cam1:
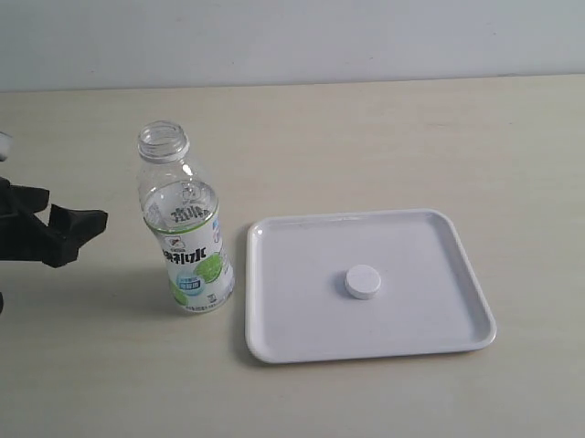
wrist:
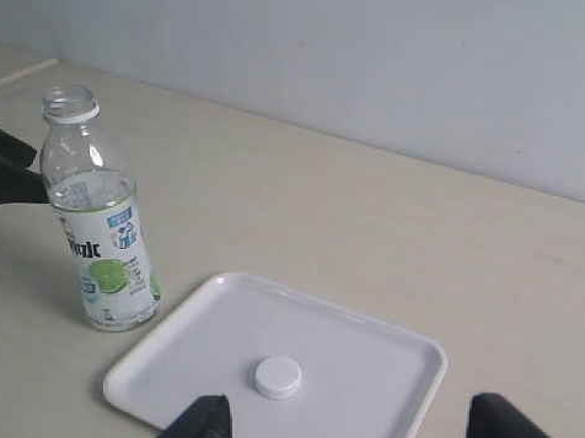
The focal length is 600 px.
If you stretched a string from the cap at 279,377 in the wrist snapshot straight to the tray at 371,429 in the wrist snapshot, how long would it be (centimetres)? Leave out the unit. 9.1
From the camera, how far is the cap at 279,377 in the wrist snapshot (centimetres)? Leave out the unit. 52.7
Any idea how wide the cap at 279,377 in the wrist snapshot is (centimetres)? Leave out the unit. 4.3
